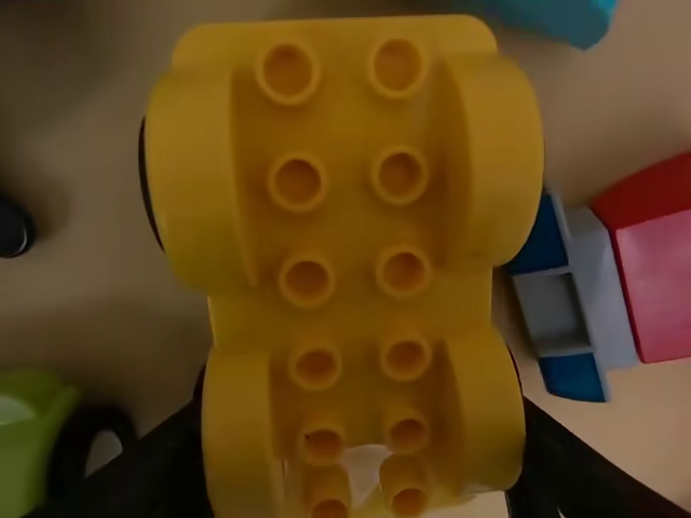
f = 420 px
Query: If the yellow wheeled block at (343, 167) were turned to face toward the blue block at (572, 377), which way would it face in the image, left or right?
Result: Right.
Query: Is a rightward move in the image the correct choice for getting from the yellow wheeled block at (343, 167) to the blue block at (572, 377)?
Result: Yes.
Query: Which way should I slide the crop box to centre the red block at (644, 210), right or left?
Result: Right.
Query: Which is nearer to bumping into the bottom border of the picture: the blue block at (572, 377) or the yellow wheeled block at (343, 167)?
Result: The blue block.
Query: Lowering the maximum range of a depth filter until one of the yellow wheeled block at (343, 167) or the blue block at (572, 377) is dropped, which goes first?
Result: The blue block.
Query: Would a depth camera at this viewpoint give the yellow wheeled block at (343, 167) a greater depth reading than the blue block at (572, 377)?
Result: No.
